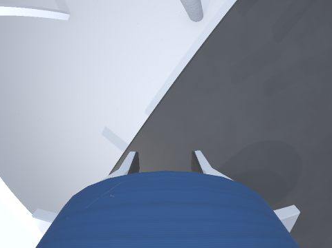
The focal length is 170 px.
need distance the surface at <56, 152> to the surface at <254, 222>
About 211.9 cm.
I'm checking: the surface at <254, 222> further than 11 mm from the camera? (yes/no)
Yes.
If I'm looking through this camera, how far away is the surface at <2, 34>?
About 133.9 cm.
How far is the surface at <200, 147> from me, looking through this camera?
About 18.8 cm.
